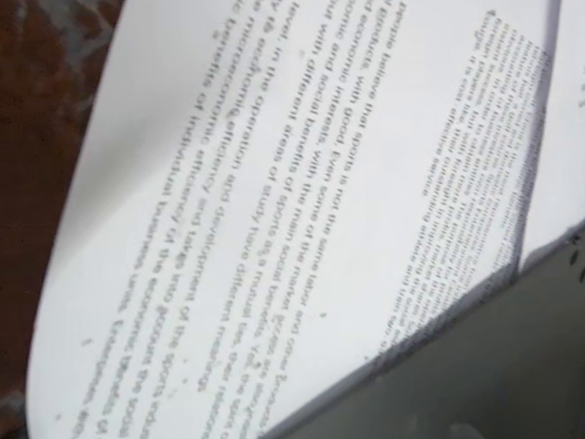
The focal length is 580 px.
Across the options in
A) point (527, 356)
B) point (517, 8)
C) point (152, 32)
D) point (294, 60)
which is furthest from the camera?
point (527, 356)

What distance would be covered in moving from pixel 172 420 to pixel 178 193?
0.053m

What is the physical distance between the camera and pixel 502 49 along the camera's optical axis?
178 mm

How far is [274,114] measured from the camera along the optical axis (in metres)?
0.128

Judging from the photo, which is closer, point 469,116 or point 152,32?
point 152,32

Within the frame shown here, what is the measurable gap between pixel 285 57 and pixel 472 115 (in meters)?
0.079

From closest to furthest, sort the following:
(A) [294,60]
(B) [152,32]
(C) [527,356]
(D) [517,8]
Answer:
(B) [152,32] < (A) [294,60] < (D) [517,8] < (C) [527,356]

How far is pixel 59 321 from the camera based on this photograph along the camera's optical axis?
4.37 inches

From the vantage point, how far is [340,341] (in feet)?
0.570

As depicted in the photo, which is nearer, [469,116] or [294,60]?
[294,60]

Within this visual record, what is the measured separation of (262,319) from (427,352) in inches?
3.09

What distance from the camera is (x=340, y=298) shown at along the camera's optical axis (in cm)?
16.7

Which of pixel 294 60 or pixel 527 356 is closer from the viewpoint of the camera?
pixel 294 60

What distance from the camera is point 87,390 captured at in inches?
4.76

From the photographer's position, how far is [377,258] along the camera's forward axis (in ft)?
0.564

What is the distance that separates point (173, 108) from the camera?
11.1 centimetres

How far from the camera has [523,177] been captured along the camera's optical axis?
0.703 feet

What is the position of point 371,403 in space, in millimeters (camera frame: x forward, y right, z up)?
(193, 23, -51)

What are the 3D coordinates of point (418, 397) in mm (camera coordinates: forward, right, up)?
(211, 41, -54)

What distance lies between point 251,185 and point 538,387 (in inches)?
8.10

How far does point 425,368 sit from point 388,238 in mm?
56

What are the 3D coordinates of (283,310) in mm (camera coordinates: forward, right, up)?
(153, -3, -20)

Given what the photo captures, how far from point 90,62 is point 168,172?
27 millimetres
